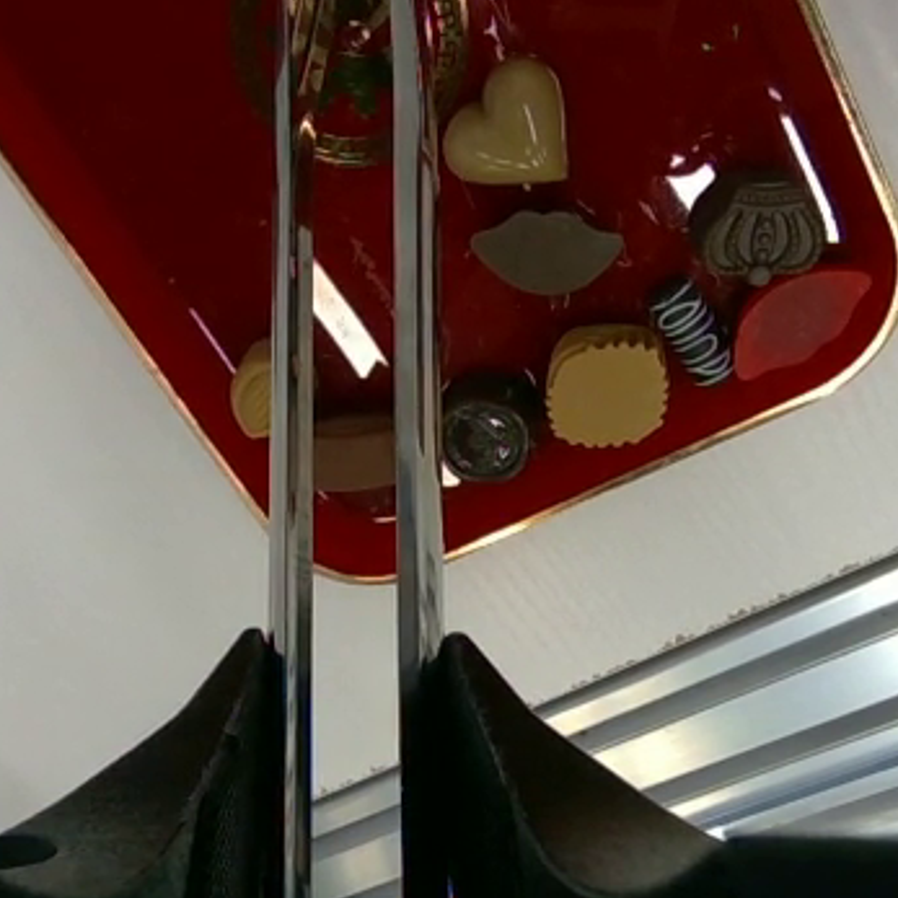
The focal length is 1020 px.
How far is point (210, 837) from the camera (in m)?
0.08
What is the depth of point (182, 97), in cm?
24.1
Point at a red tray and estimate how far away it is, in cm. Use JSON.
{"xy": [102, 42], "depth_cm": 23.8}
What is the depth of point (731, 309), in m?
0.23
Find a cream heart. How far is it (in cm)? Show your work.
Pixel: (505, 138)
Edge pixels: (505, 60), (505, 185)
Size in pixels = 185 − 60 = 125 px
Actual size ≈ 2.6 cm
Depth = focal length × actual size / size in pixels = 1020 × 2.6 / 125 = 21.2 cm
